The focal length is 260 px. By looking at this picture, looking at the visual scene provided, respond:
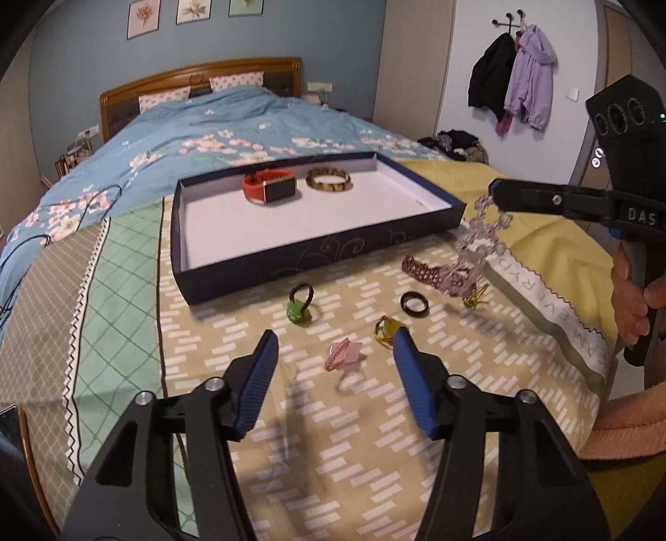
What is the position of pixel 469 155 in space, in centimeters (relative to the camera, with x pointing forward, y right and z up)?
(143.5, 89.4, 75.4)

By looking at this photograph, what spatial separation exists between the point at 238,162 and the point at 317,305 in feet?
1.573

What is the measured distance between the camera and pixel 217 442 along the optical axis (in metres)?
0.049

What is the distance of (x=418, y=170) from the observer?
1.339ft

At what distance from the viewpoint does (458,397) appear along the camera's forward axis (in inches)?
2.59

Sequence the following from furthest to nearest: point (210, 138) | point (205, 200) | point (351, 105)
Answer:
point (351, 105), point (210, 138), point (205, 200)

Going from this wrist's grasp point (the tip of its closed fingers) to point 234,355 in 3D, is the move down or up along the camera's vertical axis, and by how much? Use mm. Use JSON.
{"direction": "down", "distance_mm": 19}

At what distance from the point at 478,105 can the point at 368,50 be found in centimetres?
138.7

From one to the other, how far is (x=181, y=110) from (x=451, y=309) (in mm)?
1942

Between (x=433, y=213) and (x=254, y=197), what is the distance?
7.64 inches

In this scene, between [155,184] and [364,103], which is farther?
[364,103]

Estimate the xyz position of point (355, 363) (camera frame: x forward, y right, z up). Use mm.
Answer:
(148, 12, -57)

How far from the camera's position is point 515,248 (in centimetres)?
26.1

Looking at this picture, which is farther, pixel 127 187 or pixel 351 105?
pixel 351 105

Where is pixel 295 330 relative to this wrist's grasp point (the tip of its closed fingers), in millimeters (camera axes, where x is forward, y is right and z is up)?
(31, -26, -6)

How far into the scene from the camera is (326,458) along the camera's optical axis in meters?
0.103

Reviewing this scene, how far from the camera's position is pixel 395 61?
1823mm

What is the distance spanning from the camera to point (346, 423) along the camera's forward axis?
11.9 centimetres

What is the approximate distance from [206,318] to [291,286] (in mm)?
68

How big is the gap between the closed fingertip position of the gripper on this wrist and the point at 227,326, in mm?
77

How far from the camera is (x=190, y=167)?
0.472 m

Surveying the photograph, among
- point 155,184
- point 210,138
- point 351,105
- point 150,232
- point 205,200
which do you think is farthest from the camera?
point 351,105

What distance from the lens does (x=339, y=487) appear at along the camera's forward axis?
91 mm

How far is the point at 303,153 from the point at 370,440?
0.713 meters

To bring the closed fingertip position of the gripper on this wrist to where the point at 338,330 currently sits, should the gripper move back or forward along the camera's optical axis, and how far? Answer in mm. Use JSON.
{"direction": "forward", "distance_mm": 35}

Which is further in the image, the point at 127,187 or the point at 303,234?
the point at 127,187

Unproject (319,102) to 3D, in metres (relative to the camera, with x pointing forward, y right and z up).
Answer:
(2.074, -0.158, 1.571)
